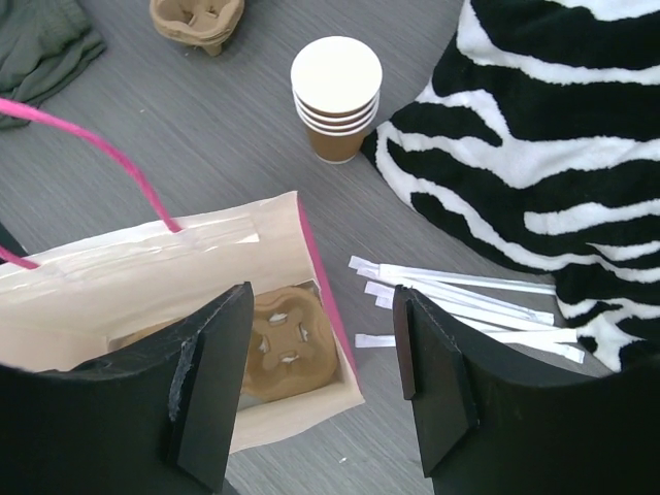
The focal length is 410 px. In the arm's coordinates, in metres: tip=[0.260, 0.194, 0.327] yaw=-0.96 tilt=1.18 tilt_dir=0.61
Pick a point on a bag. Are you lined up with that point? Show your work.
Bag: at (76, 298)
Where the gripper would land, going straight down: (326, 348)
Error right in the image ≈ -0.164 m
Error up in the image ≈ 0.019 m
Image right, in the arm's axes = (cos(yaw), sin(yaw)) = (cos(-0.96), sin(-0.96)) = (0.574, -0.819)
Image up, in the arm's axes = (-sin(yaw), cos(yaw)) = (0.819, 0.574)
Move = error right × image right + error up × image up = -0.164 × (0.574, -0.819) + 0.019 × (0.819, 0.574) = (-0.079, 0.145) m
Goal = tip + move = (0.260, 0.194) + (-0.079, 0.145) = (0.181, 0.339) m
Length of the move = √((-0.079)² + 0.145²) = 0.165 m
Lined up (within 0.02 m)? 0.165 ≥ 0.02, so no
